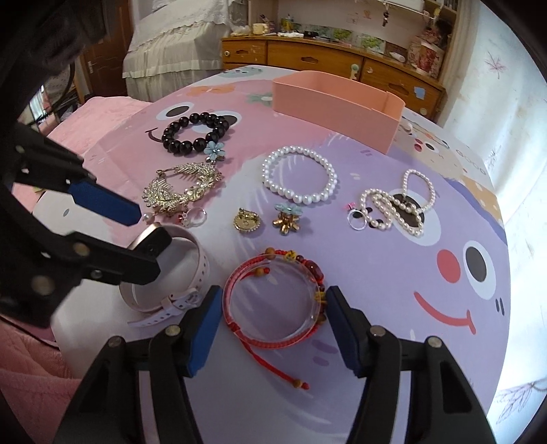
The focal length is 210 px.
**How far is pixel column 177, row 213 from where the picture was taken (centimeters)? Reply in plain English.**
Pixel column 177, row 213 has a depth from the camera of 15.9 centimeters.

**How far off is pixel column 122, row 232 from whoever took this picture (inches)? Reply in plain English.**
From where the picture was taken, pixel column 122, row 232 is about 5.9 inches away.

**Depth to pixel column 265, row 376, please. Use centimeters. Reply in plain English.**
In this image, the depth of pixel column 265, row 376 is roughly 10.0 centimeters.

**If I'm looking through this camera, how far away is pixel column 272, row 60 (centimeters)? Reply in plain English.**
Pixel column 272, row 60 is at a depth of 79.1 centimeters.

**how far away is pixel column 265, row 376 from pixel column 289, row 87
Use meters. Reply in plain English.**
The distance of pixel column 289, row 87 from pixel column 265, row 376 is about 0.297 meters.

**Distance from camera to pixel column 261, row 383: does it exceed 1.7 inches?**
Yes.

